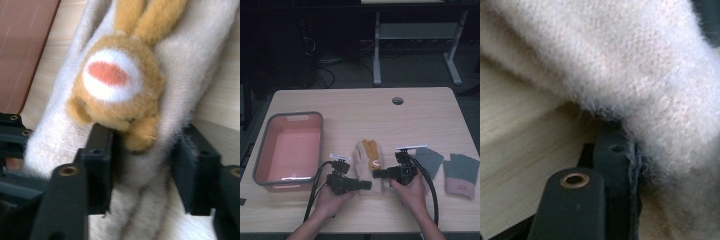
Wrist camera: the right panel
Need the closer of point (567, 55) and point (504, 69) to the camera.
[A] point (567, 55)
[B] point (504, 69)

A

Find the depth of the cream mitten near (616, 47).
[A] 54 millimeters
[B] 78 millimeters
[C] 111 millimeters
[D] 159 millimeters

B

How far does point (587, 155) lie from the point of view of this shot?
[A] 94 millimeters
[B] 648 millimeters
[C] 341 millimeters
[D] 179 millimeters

A

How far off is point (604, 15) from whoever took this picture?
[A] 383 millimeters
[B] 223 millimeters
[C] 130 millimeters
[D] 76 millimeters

D

